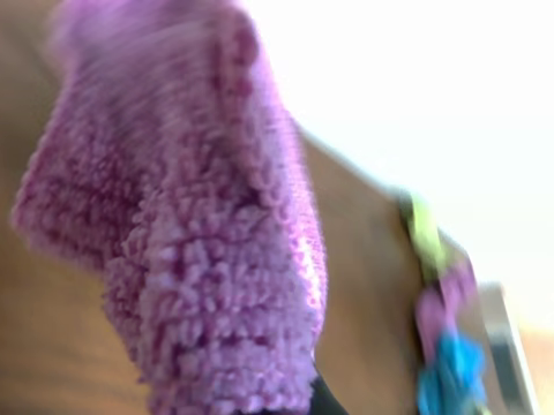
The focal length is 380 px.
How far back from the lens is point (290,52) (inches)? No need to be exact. 18 inches
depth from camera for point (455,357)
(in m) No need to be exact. 0.59 meters
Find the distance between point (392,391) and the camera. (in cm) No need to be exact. 53 centimeters
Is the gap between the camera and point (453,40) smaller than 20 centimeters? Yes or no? No
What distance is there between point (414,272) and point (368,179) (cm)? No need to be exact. 20 centimeters
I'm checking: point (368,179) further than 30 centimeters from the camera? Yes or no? Yes
